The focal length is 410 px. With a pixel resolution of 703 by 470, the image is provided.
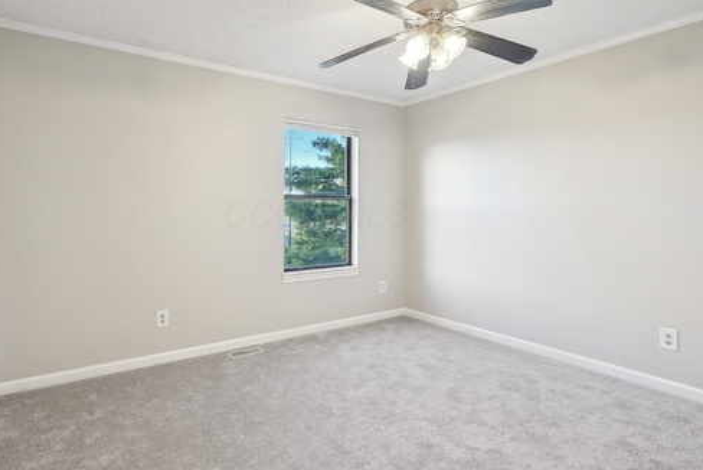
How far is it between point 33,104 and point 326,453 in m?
2.75

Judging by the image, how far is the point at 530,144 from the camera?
11.6 feet

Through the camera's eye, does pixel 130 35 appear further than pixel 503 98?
No

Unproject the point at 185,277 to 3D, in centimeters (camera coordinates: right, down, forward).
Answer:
(-132, 33, 317)

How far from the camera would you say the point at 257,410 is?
245 cm

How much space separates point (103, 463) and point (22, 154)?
193cm

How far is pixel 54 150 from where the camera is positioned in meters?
2.56

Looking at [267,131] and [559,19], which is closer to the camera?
[559,19]

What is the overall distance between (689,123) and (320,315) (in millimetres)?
3103

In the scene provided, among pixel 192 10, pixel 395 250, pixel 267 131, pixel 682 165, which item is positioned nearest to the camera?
pixel 192 10

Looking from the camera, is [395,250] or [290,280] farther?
[395,250]

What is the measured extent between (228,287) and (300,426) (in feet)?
4.83

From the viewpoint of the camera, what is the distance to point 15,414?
2.24 meters

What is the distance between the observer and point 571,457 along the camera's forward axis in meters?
2.12

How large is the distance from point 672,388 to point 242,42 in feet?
12.0

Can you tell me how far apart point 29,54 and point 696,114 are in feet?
13.9

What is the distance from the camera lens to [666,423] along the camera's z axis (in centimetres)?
250

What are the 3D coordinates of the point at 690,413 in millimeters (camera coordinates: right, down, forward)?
(1940, 1018, 2629)

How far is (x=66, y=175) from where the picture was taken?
8.59 feet

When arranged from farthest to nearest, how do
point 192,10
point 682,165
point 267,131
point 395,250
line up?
point 395,250 → point 267,131 → point 682,165 → point 192,10

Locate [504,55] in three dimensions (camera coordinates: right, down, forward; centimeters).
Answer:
(82, -97, 226)

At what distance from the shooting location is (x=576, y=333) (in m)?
3.33

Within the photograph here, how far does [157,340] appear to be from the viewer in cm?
306
